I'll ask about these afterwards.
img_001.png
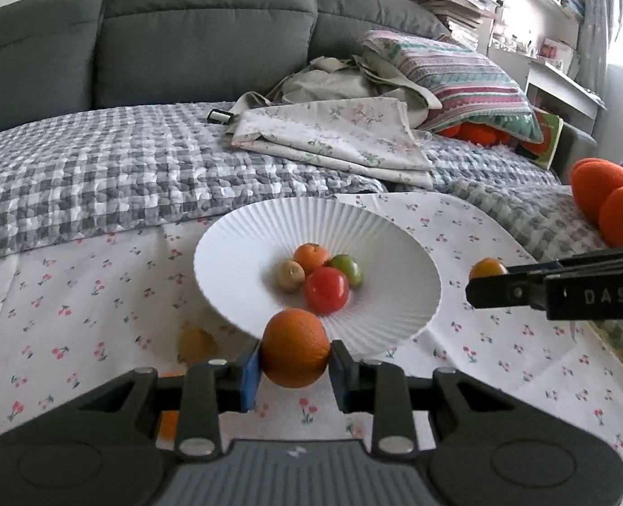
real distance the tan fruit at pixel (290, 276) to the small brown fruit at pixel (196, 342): 10.1cm
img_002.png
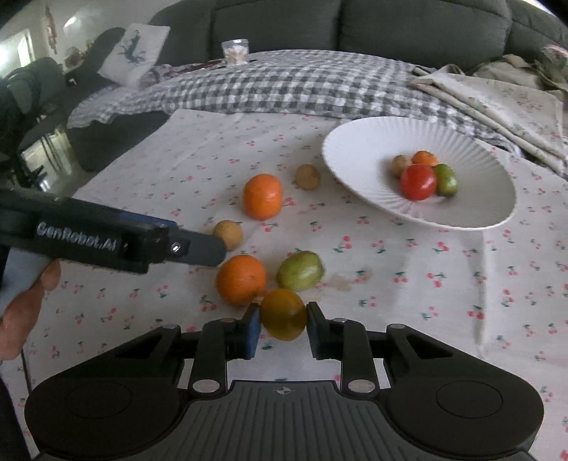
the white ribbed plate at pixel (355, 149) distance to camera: 27.6cm
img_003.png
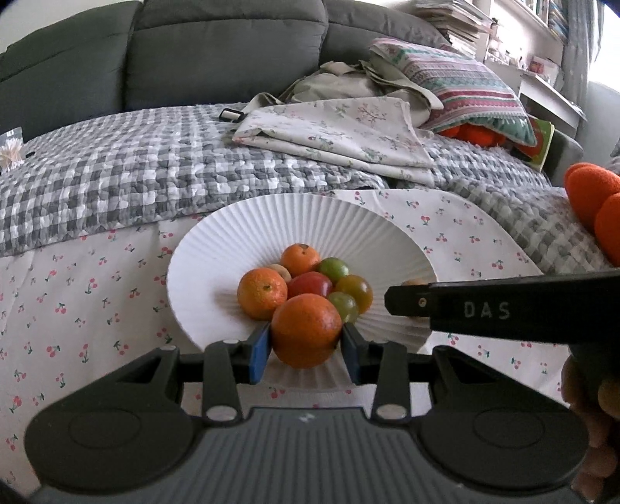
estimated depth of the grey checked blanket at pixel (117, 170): 29.7cm
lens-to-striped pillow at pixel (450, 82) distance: 48.1cm
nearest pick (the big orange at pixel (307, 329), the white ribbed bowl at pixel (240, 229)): The big orange
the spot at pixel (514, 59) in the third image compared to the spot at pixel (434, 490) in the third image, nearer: The spot at pixel (434, 490) in the third image
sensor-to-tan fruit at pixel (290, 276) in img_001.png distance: 29.1cm
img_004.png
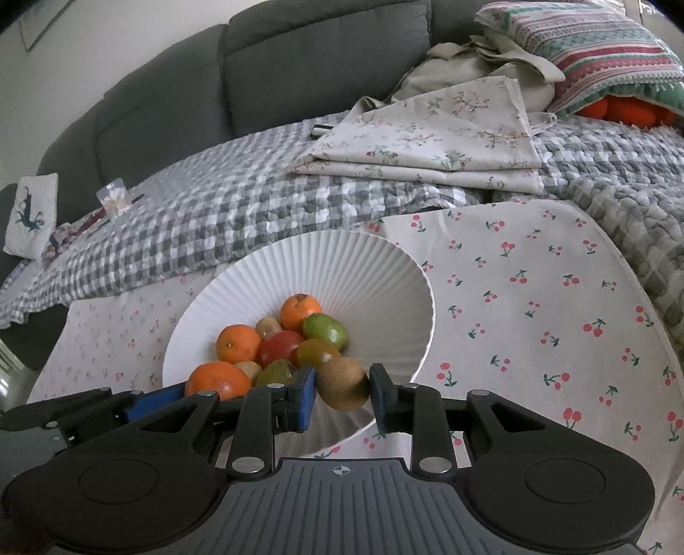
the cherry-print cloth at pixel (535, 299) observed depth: 20.9cm
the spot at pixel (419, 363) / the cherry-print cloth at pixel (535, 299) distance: 11.4cm
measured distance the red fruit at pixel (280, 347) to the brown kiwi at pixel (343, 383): 10.3cm
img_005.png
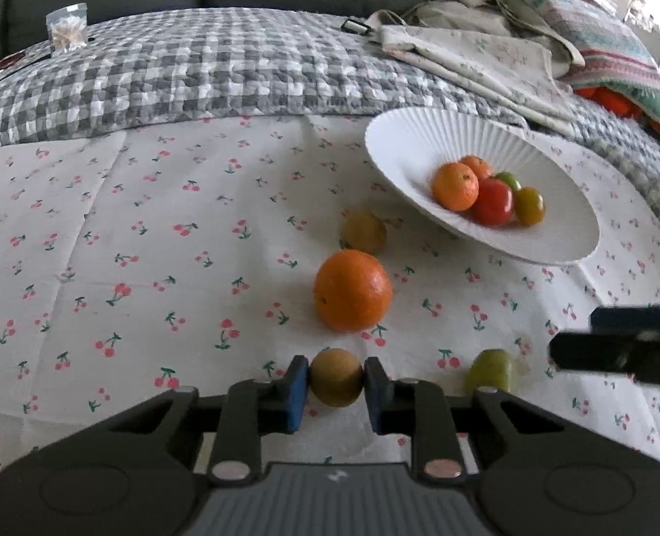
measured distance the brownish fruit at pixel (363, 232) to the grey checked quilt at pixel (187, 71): 27.2cm
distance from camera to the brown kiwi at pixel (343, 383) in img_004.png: 12.4cm
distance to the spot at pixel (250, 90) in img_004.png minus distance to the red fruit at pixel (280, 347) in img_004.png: 48.5cm
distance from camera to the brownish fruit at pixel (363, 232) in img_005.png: 22.8cm
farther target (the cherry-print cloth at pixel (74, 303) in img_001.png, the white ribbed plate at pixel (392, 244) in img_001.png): The white ribbed plate
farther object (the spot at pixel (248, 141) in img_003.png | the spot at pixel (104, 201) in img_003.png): The spot at pixel (248, 141) in img_003.png
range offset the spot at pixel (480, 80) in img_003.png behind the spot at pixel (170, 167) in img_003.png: 16.2cm
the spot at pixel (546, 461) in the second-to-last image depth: 5.0cm
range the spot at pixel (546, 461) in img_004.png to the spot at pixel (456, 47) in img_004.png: 72.1cm
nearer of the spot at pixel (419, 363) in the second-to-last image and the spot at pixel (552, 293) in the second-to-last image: The spot at pixel (419, 363) in the second-to-last image
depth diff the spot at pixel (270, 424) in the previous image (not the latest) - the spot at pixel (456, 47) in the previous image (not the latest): -40.6cm
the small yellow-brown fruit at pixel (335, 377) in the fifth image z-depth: 13.4cm
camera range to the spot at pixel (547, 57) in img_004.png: 30.4cm
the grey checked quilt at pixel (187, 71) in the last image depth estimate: 32.1cm
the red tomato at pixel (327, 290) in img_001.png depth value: 27.3cm
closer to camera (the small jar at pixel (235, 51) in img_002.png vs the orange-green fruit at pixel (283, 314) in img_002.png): The orange-green fruit
